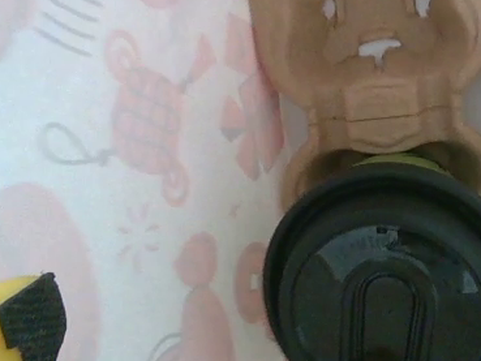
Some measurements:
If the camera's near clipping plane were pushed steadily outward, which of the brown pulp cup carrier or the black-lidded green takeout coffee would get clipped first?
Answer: the black-lidded green takeout coffee
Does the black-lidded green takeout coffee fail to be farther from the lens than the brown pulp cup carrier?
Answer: yes
